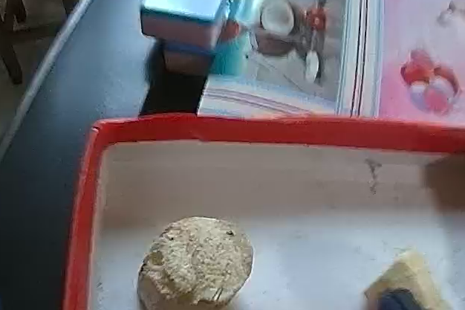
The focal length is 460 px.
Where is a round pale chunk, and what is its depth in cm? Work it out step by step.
Position in the image: (201, 259)
Edges: (154, 240), (232, 298)
Size in pixels = √((232 − 154)² + (298 − 240)²) = 97 px
Real size ≈ 3.3 cm
Distance from the camera = focal length × real size ÷ size in pixels = 460 × 3.3 ÷ 97 = 15.6 cm
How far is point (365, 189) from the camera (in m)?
0.204
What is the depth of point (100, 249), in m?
0.179
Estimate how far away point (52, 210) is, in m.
0.201
